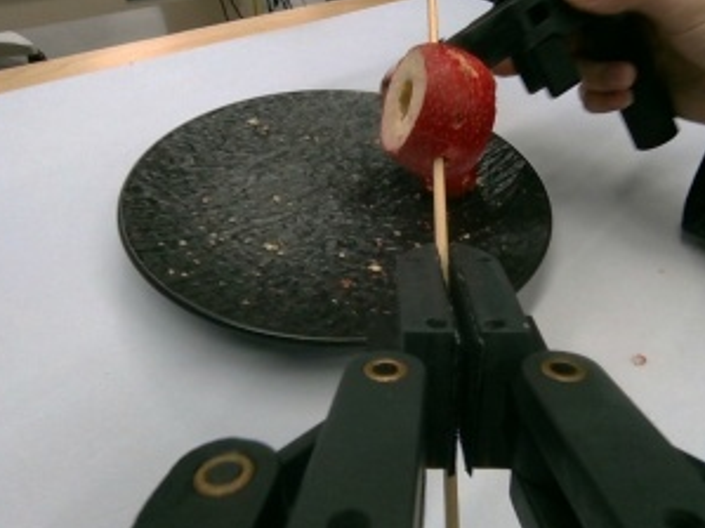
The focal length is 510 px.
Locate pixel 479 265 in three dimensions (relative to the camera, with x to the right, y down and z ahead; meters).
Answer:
(0.024, 0.000, 0.096)

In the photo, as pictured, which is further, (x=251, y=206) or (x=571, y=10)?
(x=251, y=206)

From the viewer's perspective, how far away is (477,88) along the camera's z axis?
207mm

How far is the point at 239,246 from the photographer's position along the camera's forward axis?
0.775 ft

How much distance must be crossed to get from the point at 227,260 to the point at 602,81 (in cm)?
20.1

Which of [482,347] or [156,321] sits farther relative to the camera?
[156,321]

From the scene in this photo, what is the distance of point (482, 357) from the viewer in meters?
0.075

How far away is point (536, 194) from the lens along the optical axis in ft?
0.847

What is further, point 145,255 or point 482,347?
point 145,255

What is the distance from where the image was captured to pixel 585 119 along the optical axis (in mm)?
371

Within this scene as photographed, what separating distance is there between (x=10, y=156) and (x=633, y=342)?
1.137 feet

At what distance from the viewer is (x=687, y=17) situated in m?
0.212

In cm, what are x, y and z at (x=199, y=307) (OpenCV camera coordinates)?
(-5.6, 1.6, 19.4)

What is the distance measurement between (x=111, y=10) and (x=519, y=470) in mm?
1591

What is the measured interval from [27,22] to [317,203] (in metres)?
1.405

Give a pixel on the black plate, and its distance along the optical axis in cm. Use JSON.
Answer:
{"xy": [248, 213], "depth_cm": 25.6}

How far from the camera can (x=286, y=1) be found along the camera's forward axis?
1.691 meters

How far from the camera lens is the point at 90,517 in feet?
0.531

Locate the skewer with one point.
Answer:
(439, 208)
